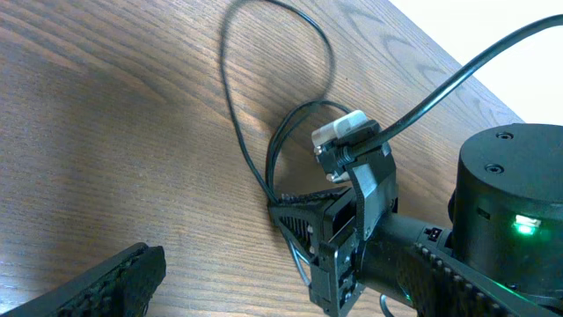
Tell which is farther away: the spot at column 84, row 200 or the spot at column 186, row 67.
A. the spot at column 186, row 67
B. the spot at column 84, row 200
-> A
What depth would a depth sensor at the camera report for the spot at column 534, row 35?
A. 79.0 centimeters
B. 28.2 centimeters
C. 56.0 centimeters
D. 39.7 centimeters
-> C
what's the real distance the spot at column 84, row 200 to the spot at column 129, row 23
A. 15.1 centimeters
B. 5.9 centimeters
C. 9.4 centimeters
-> A
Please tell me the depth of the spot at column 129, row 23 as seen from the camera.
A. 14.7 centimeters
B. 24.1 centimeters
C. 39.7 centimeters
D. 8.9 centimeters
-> B
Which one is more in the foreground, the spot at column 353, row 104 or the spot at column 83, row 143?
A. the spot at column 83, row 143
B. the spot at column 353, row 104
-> A
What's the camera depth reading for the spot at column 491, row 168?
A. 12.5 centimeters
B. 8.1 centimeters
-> A
